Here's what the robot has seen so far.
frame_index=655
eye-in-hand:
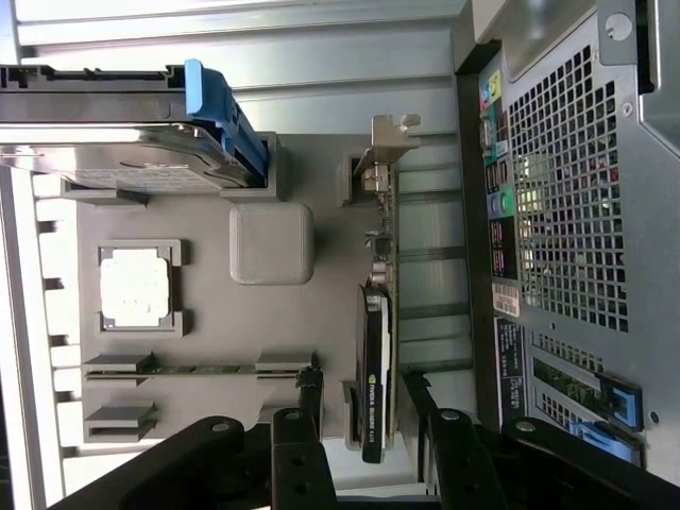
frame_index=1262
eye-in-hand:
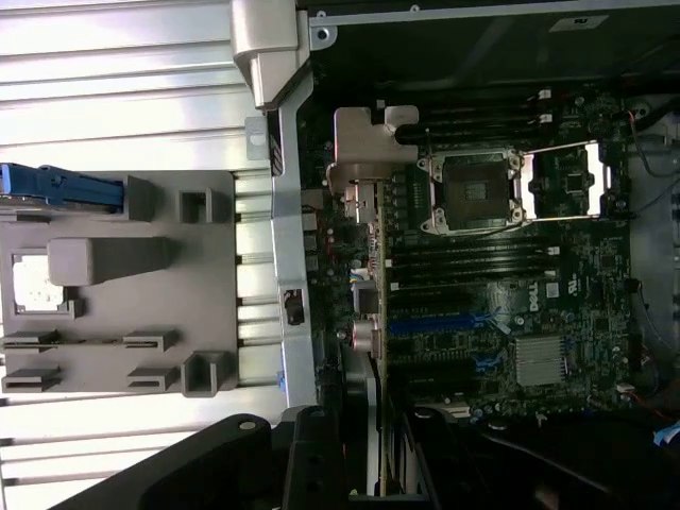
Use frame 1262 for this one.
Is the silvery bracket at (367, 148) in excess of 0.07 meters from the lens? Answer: yes
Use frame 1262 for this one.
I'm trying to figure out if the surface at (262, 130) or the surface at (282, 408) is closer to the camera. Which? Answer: the surface at (262, 130)
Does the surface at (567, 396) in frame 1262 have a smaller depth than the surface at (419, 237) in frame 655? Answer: no
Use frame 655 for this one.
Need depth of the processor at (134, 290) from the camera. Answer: 0.269 meters
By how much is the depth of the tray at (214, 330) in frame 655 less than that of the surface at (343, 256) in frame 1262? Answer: 0.091 meters
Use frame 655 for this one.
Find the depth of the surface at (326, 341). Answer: 0.287 meters
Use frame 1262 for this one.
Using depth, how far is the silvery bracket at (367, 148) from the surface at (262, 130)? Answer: 0.122 meters
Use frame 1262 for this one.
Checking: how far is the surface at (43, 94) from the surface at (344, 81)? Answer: 0.284 meters
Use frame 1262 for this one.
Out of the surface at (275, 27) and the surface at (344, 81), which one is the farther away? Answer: the surface at (344, 81)
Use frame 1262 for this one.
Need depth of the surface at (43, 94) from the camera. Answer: 0.383 meters
